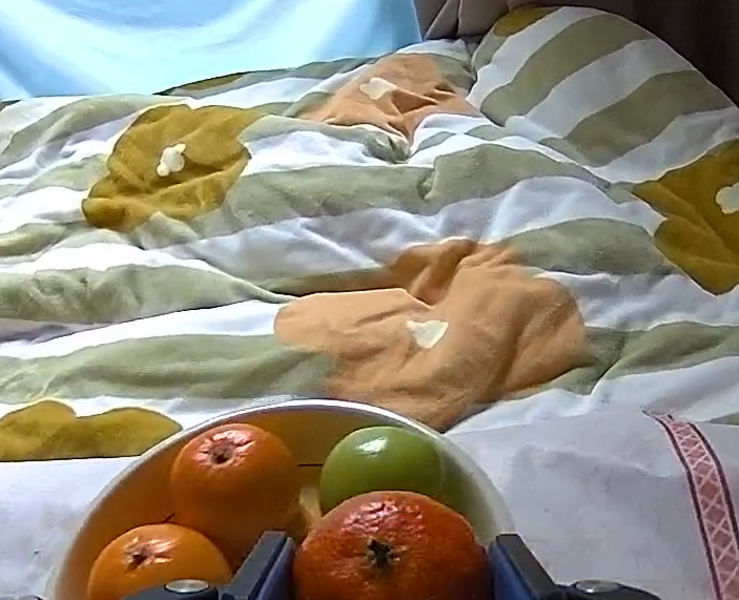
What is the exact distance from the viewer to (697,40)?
124.3 centimetres

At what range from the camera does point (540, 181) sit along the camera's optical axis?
821 millimetres

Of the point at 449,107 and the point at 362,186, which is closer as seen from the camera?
the point at 362,186

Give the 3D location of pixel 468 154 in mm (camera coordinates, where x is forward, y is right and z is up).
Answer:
(869, 110, 164)

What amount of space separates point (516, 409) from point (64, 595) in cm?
42.8

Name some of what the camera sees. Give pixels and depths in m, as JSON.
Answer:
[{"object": "dimpled orange mandarin", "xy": [391, 588], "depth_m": 0.117}]

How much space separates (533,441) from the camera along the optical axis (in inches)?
14.83

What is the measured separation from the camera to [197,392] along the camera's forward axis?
2.307 ft

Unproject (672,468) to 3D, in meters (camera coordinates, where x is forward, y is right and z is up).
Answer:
(0.338, 0.140, -0.076)

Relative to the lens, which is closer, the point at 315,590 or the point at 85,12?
the point at 315,590

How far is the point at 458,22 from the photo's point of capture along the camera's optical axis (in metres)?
1.231

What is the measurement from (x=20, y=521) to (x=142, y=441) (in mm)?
282

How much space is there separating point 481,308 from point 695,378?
20.5 cm

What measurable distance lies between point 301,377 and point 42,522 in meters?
0.331

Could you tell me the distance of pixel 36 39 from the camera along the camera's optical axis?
57.66 inches

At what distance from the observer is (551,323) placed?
27.01 inches

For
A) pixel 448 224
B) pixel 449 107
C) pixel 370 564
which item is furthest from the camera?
pixel 449 107

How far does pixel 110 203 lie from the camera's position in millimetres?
980
